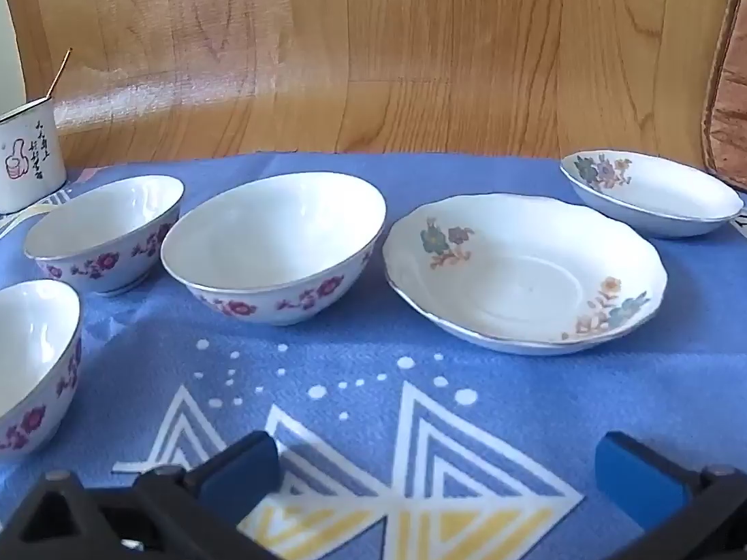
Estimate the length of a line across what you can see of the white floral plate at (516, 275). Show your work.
Real span ~ 11.0 cm
Edges: (385, 261), (664, 288)
Apparent span = sqrt((664 - 385)**2 + (288 - 261)**2) = 280 px
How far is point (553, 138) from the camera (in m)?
0.39
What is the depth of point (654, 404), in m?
0.17
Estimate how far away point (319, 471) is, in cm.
14.5
